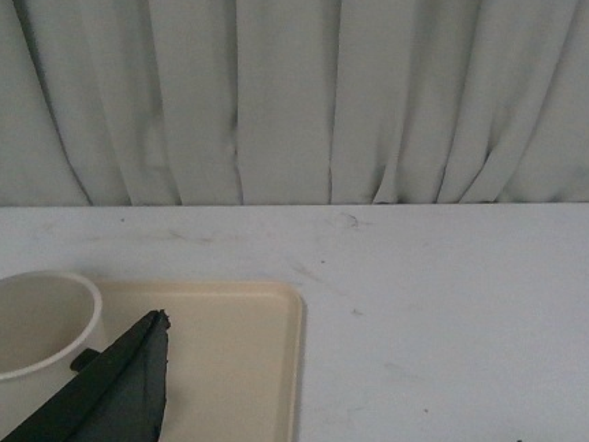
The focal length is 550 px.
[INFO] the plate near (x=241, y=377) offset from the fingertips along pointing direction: 21 cm
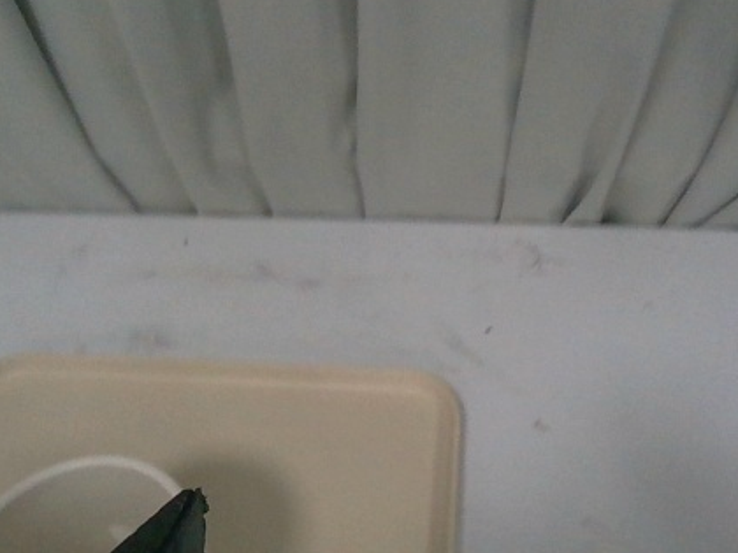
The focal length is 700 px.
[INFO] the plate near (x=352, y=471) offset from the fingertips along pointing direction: 23 cm
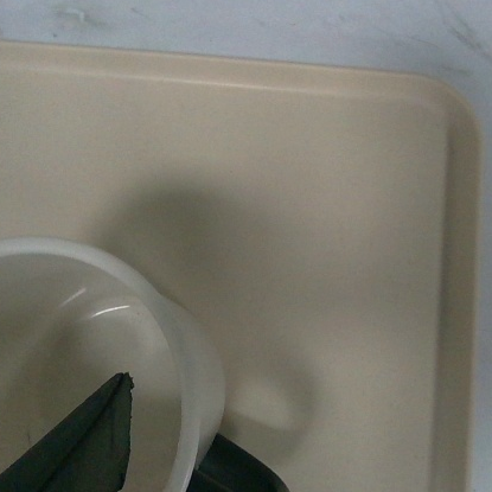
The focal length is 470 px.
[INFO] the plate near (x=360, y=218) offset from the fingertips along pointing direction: 12 cm
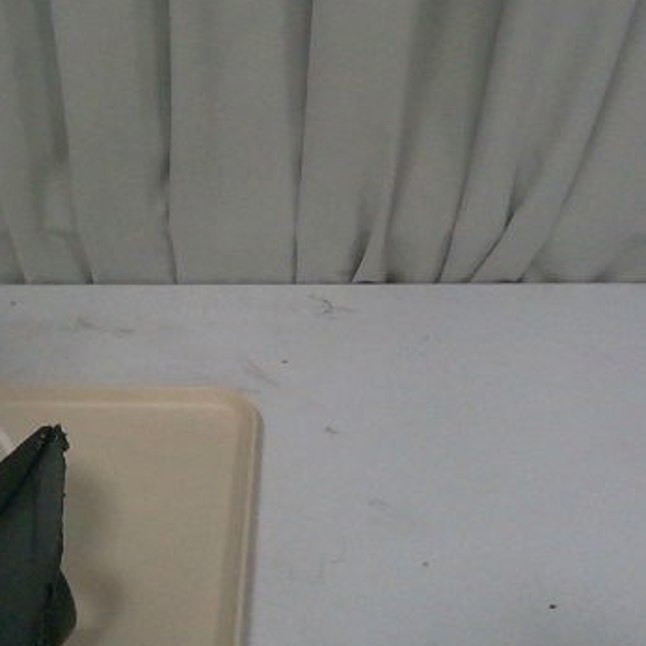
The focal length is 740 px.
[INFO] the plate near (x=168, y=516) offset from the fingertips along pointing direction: 22 cm
